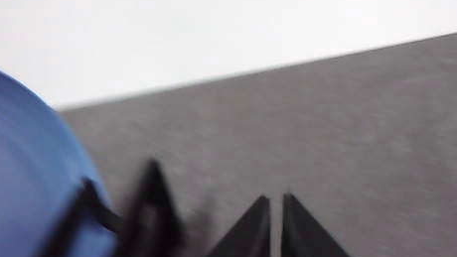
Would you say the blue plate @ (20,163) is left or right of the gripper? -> left
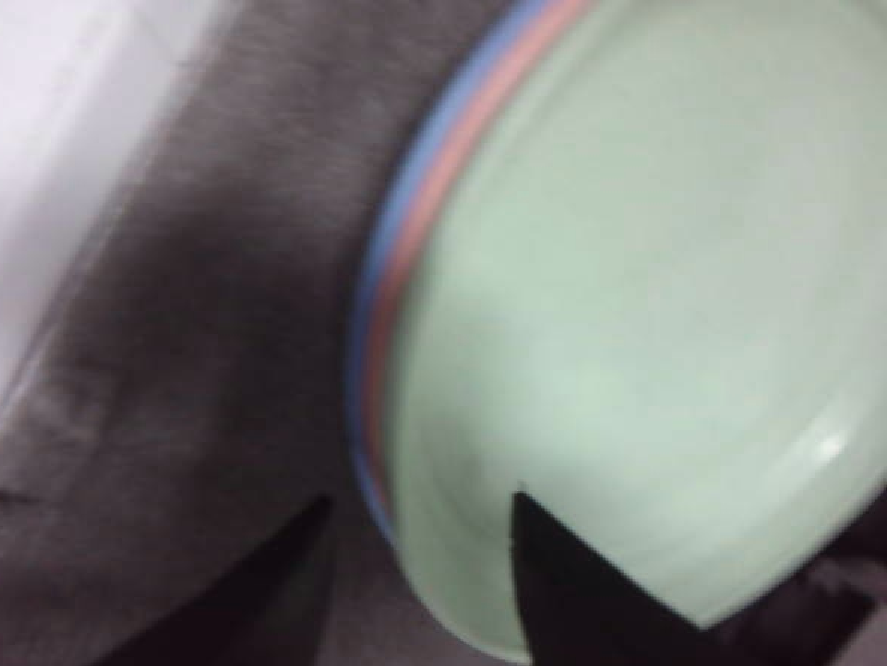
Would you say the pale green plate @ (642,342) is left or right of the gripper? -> right
